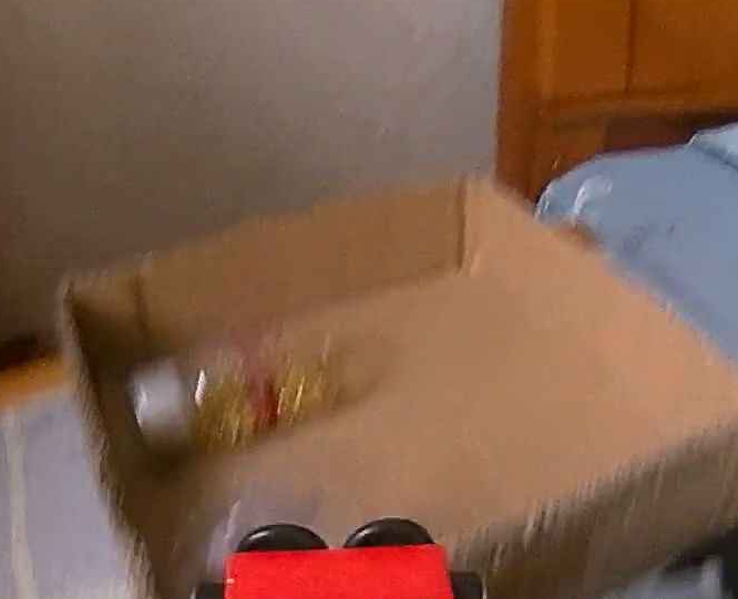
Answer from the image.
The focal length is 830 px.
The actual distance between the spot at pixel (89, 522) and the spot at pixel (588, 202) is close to 25.4 inches.
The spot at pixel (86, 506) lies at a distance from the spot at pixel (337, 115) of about 28.0 inches.
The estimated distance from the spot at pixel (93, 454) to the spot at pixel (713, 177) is 31.2 inches.
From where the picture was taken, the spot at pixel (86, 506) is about 14.4 inches away.
